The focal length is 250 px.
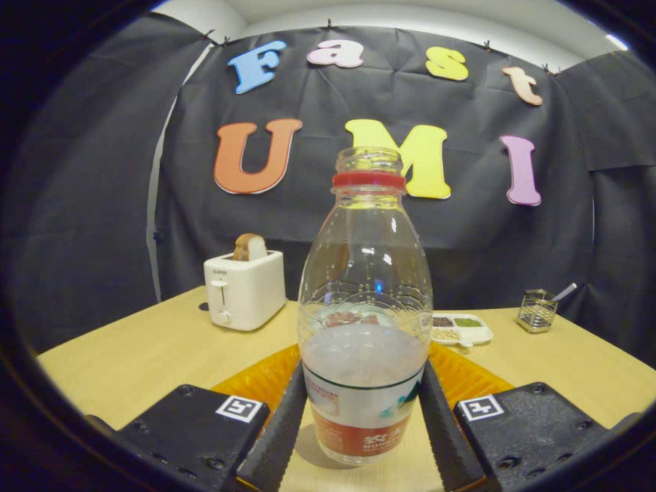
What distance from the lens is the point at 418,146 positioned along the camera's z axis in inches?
26.70

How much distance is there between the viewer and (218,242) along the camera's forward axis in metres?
0.761

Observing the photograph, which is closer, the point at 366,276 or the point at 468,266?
the point at 366,276

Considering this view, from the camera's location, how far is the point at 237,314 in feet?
1.533

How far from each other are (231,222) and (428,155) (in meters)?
0.664

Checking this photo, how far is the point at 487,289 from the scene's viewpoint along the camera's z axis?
0.668 metres

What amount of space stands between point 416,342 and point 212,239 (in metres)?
0.796

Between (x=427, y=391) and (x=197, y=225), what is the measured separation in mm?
853

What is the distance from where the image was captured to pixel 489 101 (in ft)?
2.062

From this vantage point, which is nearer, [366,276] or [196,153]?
[366,276]

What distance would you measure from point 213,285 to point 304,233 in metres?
0.339

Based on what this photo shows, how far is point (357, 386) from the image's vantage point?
0.286 ft

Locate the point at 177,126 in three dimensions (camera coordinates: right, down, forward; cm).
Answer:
(-61.9, -53.4, 73.2)

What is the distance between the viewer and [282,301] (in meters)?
0.625

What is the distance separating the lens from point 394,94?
0.678 metres

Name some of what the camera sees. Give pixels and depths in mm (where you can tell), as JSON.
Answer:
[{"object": "wire holder", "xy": [537, 310]}, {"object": "white toaster", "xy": [243, 289], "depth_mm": 465}, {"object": "wooden table", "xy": [135, 361]}, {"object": "orange ribbed coaster", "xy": [249, 382], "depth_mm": 96}, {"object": "clear plastic bottle", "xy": [363, 301]}, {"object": "white divided dish", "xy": [462, 329], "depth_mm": 451}]

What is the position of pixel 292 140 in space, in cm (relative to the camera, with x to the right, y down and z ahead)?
(-12.1, -38.4, 72.0)

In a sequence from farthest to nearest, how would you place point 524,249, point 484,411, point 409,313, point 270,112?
point 270,112 > point 524,249 > point 409,313 > point 484,411
